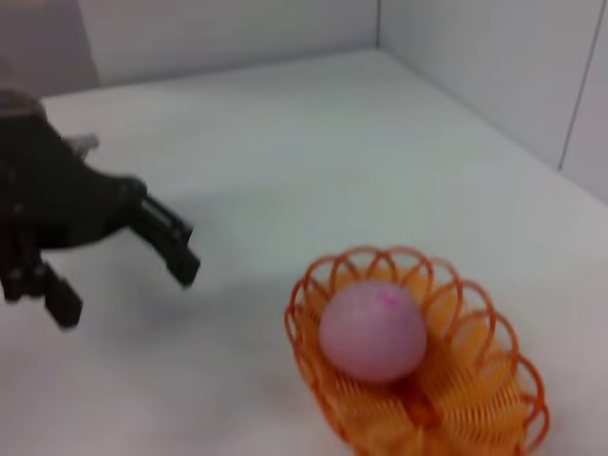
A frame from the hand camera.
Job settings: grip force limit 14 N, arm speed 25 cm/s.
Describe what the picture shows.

A blurry view of a white surface with pale walls behind it, a dark gripper on the left, and an orange basket with a looped rim holding a pinkish round object on the right.

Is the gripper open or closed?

Open

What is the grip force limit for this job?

14 N

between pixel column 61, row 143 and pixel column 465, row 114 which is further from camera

Pixel column 465, row 114

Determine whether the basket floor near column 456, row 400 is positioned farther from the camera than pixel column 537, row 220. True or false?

False

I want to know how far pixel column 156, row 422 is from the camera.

~345 millimeters

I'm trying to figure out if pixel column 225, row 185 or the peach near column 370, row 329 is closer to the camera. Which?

The peach near column 370, row 329

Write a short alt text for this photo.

A round pink object sits in an orange woven basket on a white surface, with a dark gripper at the left.

